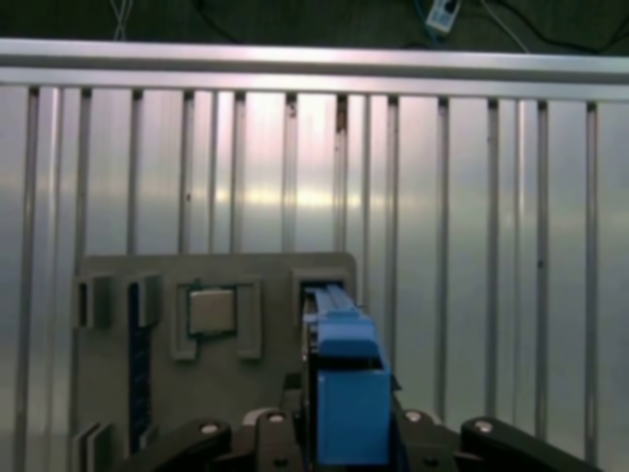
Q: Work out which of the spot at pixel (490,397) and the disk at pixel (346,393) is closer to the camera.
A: The disk at pixel (346,393).
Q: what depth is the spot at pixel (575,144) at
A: 30.9 cm.
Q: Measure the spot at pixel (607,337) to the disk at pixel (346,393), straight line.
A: 29.6 cm.
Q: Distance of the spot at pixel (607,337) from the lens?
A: 30.4 cm.
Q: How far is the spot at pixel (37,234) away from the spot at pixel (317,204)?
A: 21.8 cm.
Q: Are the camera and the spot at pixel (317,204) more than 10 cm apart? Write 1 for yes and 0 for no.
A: 1
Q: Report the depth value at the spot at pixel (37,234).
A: 29.8 cm.
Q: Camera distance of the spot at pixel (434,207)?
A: 30.5 cm.
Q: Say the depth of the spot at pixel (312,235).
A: 30.2 cm.
